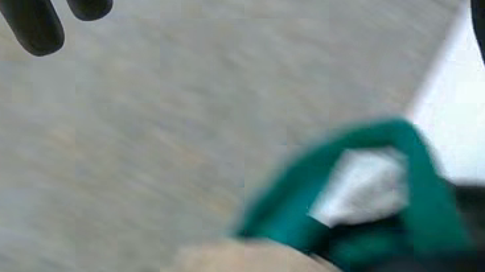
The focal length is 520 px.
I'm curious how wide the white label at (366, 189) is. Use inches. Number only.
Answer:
1.6
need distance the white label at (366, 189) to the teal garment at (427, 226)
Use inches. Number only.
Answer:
1.6
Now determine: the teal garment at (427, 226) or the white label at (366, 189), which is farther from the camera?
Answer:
white label
